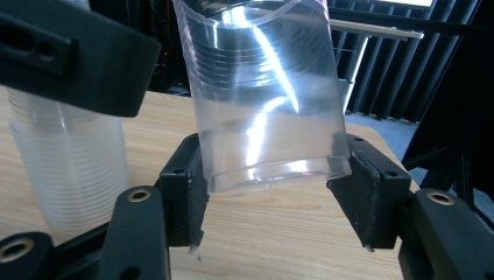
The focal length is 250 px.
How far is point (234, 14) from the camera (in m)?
0.073
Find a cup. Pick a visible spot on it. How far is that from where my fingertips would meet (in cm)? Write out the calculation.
Where the fingertips would meet: at (266, 154), depth ≈ 11.2 cm
Cup: at (262, 99), depth ≈ 7.5 cm
Forward = object depth - fingertip depth = 7.5 - 11.2 = -3.7 cm
Right of the fingertips ≈ -0.4 cm
Down from the fingertips ≈ -1.8 cm
Distance = √(forward² + right² + down²) = √((-3.7)² + (-0.4)² + (-1.8)²) = 4.1 cm
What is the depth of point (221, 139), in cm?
7.7
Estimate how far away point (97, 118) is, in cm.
17.8
